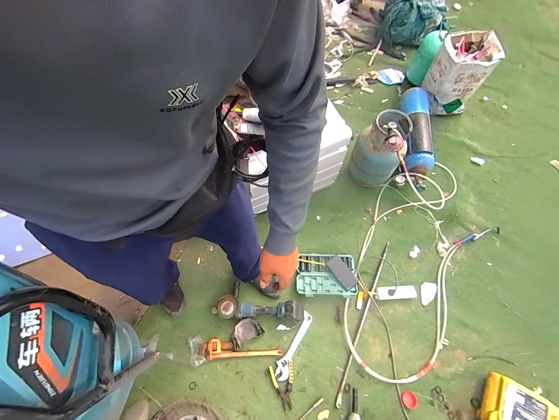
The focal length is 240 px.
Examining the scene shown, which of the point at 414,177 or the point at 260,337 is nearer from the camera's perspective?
the point at 260,337

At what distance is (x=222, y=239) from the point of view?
2.338 ft

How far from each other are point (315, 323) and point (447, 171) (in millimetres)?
1223

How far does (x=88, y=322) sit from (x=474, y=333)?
5.147 ft

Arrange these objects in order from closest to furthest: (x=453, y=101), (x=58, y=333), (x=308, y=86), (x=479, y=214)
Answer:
(x=308, y=86) → (x=58, y=333) → (x=479, y=214) → (x=453, y=101)

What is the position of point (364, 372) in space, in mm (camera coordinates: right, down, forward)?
(375, 717, 1081)

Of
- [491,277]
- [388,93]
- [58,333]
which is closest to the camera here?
[58,333]

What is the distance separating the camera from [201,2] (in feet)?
0.507

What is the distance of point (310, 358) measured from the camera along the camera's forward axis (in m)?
1.103

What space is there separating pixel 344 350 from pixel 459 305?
64.4cm

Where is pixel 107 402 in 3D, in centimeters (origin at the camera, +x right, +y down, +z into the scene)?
(-53.6, 59.8, 76.9)

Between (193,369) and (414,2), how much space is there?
3.058 m

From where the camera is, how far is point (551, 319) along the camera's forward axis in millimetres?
1250

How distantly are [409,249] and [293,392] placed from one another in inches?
35.96

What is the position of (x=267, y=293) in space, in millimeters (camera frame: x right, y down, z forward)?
(-56, 412, 1215)

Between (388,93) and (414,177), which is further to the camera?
(388,93)

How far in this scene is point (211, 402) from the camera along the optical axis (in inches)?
40.35

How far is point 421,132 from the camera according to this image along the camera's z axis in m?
1.426

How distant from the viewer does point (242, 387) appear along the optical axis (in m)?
1.058

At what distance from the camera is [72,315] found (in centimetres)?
62.3

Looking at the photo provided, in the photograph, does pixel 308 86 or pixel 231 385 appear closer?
pixel 308 86

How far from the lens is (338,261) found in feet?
4.232

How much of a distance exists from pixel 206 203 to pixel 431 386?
127.9 cm
